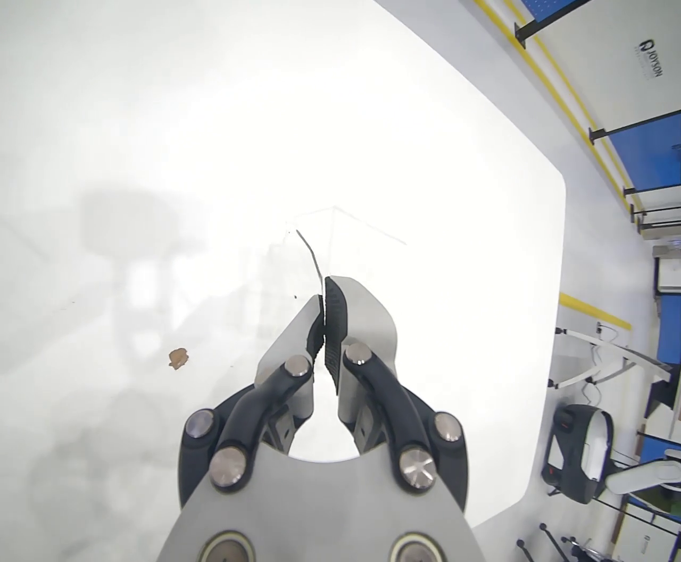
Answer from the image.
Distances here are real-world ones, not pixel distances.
The point at (492, 29) and the point at (357, 42) sit about 221.4 centimetres from each other.
The point at (115, 298) and the point at (585, 448) sit about 251.2 centimetres from each other.
The point at (215, 144) and the point at (130, 363) sit about 15.9 centimetres from each other.
The estimated depth of the point at (585, 448) from the camera is 154.2 centimetres.
